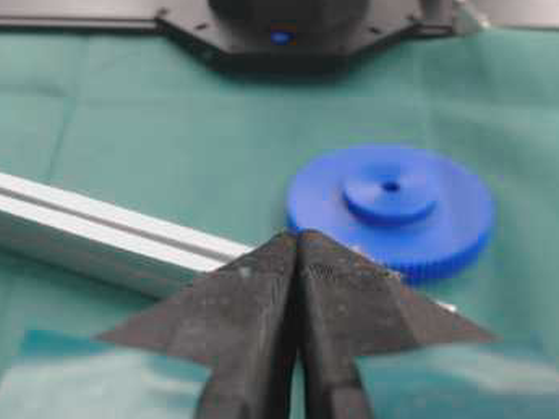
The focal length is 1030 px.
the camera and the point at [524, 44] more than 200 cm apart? no
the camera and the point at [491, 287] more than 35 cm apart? yes
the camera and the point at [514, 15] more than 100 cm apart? no
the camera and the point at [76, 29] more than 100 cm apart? no
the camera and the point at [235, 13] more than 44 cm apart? yes
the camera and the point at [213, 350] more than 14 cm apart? no
